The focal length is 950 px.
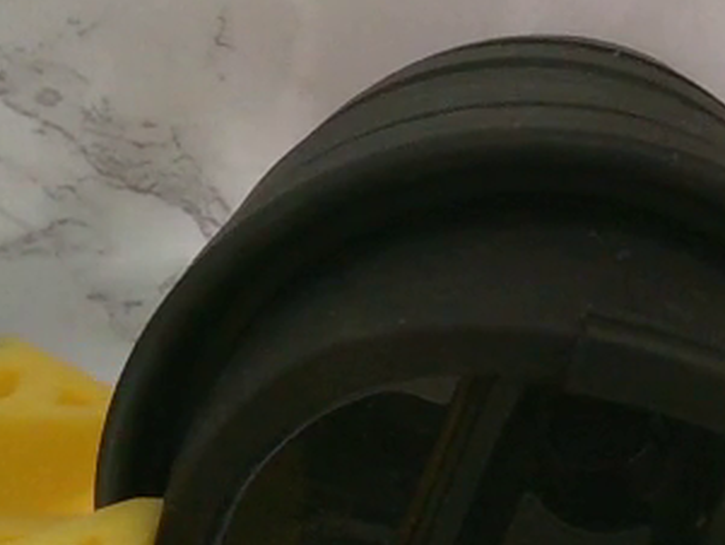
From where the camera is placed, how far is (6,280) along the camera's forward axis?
22.6 centimetres

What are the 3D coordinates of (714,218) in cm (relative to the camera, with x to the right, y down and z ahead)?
(3.2, -0.5, 8.2)

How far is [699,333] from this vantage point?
7.3 cm

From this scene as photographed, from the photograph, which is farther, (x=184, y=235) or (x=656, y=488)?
(x=184, y=235)

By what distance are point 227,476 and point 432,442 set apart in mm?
17

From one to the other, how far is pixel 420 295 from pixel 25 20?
16.1 cm

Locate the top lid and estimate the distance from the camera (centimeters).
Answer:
[521,406], 7.9 centimeters

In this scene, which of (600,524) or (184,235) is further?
(184,235)

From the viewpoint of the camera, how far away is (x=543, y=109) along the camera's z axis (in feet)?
0.288

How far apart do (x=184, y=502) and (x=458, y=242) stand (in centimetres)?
3.2

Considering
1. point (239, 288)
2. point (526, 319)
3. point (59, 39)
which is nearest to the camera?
point (526, 319)

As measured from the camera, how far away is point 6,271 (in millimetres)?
225

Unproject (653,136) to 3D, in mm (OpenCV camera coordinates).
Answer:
(26, -12, 83)

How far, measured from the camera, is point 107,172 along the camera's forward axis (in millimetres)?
212

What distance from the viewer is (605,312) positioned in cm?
7.3

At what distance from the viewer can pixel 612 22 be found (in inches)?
6.89

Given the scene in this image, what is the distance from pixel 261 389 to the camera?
0.264 ft

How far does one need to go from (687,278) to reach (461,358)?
0.071 feet
